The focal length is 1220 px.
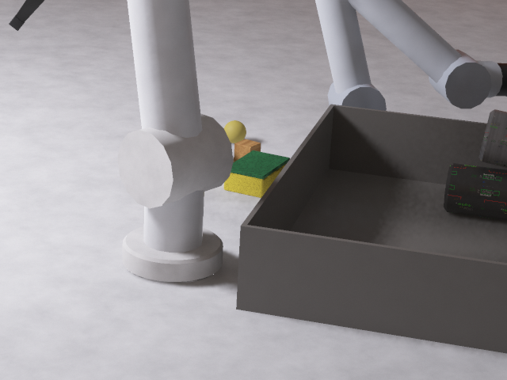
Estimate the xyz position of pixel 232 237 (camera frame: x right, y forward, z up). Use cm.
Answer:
(-3.2, 184.8, -7.3)

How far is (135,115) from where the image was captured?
7.878 ft

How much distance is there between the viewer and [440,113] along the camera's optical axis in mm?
2526

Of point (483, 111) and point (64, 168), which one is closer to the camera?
point (64, 168)

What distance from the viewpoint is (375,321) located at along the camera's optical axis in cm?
157.4

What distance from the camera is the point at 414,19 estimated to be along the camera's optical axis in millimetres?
2122

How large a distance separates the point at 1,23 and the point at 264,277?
1704mm

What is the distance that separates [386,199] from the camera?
2030 mm

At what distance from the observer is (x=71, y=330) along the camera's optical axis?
5.049 ft

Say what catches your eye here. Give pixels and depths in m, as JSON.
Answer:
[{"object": "ball", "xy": [235, 131], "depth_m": 2.247}]

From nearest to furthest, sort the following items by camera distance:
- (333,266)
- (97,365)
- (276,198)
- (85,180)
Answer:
(97,365) → (333,266) → (276,198) → (85,180)

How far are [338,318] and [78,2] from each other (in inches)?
77.96

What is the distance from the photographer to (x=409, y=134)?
2098 mm

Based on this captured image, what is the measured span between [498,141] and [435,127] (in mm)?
185

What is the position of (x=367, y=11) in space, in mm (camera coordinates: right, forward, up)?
(199, 2116, 310)

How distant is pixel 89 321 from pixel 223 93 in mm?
1092

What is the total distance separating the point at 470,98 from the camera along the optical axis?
2141mm

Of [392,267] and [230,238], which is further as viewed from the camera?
[230,238]
